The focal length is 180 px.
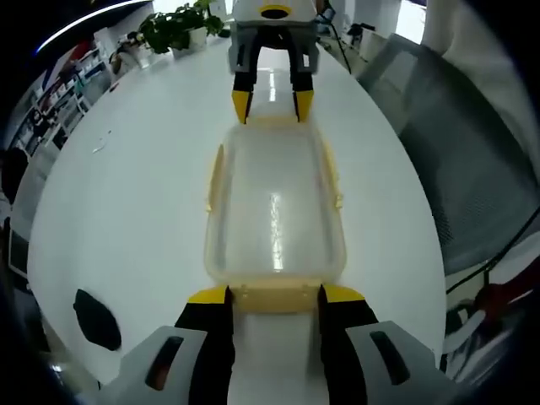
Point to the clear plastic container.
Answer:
[274, 211]

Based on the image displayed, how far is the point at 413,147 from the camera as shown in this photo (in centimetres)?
23.0

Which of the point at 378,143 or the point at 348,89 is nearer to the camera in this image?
the point at 378,143

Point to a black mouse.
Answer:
(95,318)

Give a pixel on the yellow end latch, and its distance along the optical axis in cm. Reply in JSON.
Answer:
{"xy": [272, 298], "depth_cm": 11.1}

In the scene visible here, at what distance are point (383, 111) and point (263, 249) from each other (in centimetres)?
35.7

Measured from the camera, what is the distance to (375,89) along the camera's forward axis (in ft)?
0.959

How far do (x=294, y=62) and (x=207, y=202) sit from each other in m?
0.179

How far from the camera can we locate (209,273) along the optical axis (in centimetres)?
14.2

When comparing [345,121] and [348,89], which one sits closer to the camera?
[345,121]

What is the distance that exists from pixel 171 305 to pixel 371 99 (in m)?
0.442

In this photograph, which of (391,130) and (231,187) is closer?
(231,187)

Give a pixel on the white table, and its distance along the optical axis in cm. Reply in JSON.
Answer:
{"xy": [126, 194], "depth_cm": 18.4}

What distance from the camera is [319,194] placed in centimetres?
17.4

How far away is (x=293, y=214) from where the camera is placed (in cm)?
16.5

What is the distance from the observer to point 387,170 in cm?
19.4

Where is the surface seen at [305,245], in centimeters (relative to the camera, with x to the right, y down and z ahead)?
(2.7, 3.7, 15.3)

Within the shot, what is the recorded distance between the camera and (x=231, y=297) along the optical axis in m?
0.105

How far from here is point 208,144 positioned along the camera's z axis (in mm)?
214

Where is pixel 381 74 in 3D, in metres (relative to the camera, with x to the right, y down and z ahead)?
(0.237, -0.284, 0.265)

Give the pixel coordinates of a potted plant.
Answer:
(173,29)

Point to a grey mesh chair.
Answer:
[456,126]

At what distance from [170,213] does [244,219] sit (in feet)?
0.285
